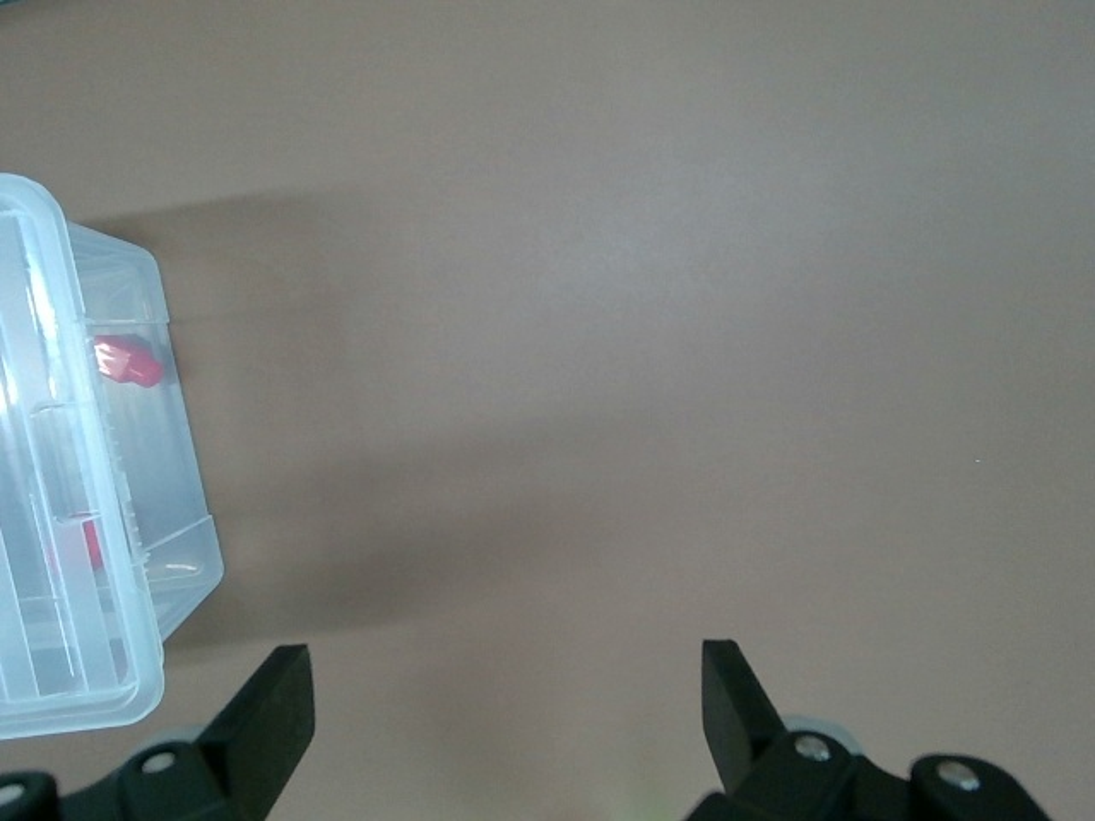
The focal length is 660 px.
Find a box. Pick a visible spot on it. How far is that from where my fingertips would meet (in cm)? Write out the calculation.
Where the fingertips would meet: at (508, 654), depth ≈ 16.4 cm
Box: at (108, 537), depth ≈ 44.0 cm
Ahead = object depth - fingertip depth = 44.0 - 16.4 = 27.6 cm
Right of the fingertips ≈ -28.7 cm
Down from the fingertips ≈ 2.4 cm
Distance = √(ahead² + right² + down²) = √(27.6² + (-28.7)² + 2.4²) = 39.9 cm
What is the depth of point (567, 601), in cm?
65.2
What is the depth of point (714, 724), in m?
0.136
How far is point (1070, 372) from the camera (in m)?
0.614
